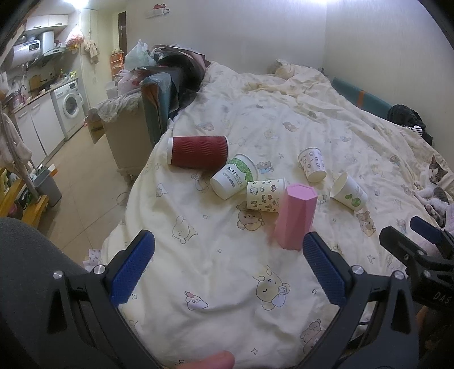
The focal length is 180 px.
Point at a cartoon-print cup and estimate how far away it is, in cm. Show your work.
Pixel: (265, 196)
Edges: (263, 211), (267, 180)
Span in the image = √((267 − 263)² + (211 − 180)²) = 31 px
Physical span ≈ 5.7 cm
Distance from the camera = focal length × physical span / span in the image = 180 × 5.7 / 31 = 33.1 cm
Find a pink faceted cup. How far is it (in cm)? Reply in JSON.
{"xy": [296, 217], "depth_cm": 24.2}
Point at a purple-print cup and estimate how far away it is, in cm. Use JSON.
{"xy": [312, 164], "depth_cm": 39.4}
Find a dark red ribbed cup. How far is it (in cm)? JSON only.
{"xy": [197, 153], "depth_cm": 35.8}
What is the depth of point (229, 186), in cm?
33.1
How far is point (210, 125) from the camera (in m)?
0.53
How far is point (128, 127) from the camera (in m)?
0.75
